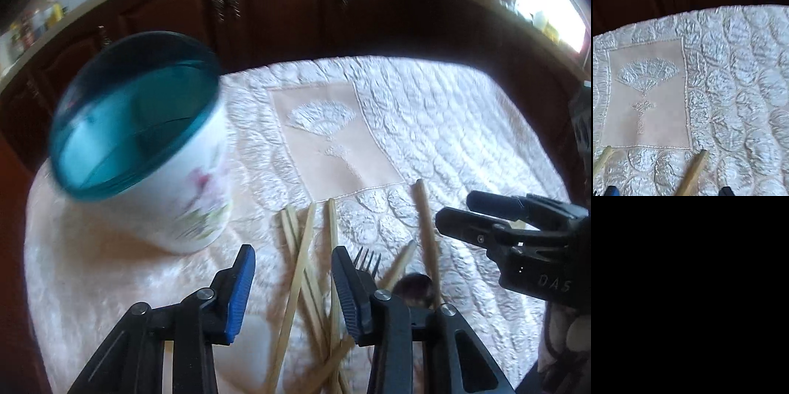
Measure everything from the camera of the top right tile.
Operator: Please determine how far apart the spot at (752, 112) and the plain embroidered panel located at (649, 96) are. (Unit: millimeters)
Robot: About 112 millimeters apart.
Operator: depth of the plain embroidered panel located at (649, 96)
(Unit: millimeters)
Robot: 226 millimeters, roughly.
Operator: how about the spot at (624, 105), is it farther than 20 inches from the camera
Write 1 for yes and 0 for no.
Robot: 0
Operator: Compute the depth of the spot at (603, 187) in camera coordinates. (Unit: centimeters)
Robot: It's 16.6 centimeters away.
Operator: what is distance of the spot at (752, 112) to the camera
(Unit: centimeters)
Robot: I'd say 19.2 centimeters.
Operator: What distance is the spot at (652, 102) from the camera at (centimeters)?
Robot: The depth is 22.1 centimeters.
